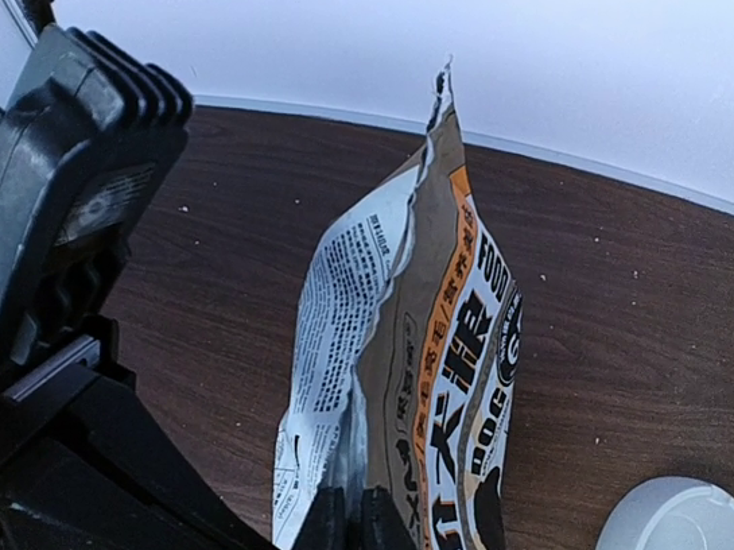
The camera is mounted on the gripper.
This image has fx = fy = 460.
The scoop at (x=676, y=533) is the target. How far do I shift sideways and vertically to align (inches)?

11.9 inches right, 10.2 inches down.

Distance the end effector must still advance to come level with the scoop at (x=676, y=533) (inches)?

4.2 inches.

